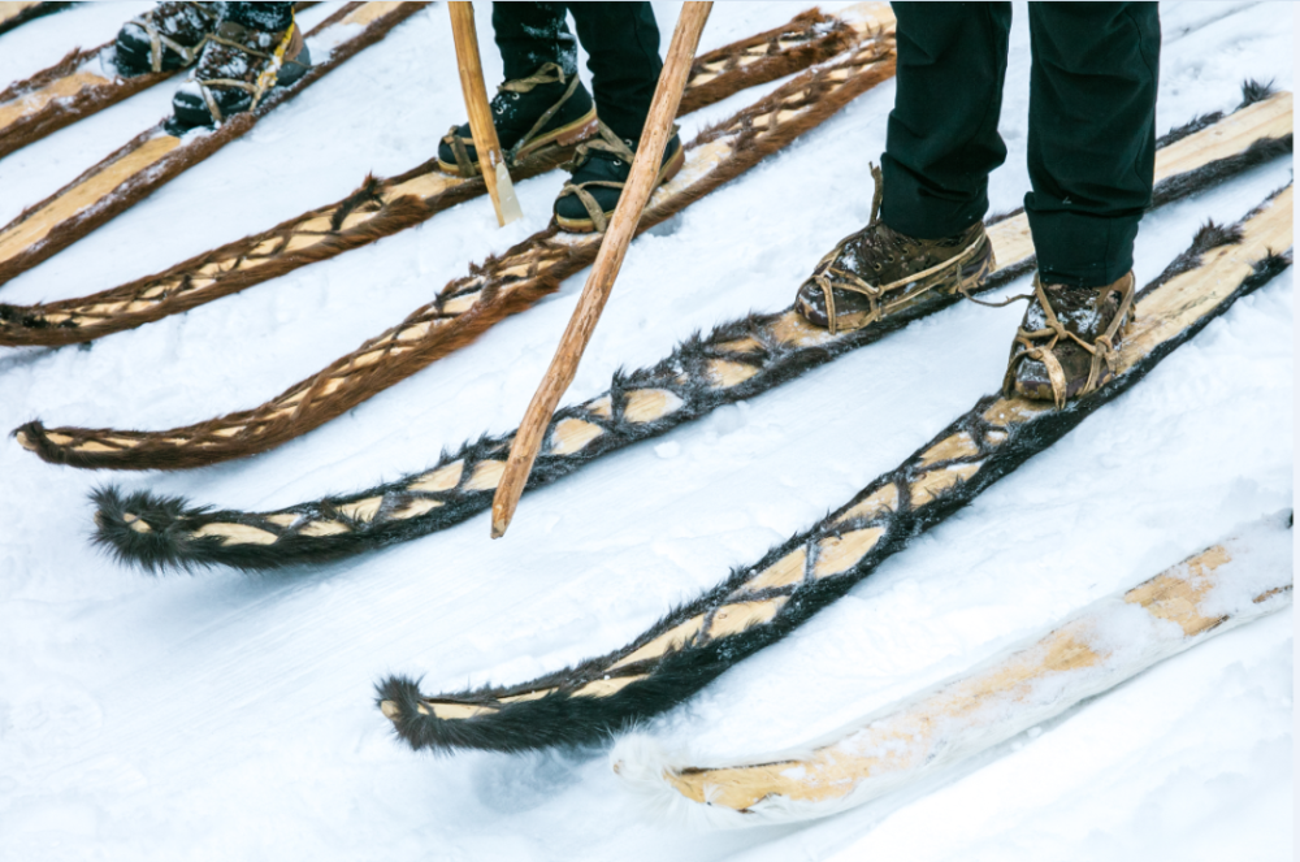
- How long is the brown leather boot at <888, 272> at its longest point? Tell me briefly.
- Looks like 0.28 m.
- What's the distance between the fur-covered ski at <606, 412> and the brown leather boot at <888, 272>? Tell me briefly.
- 0.43 m
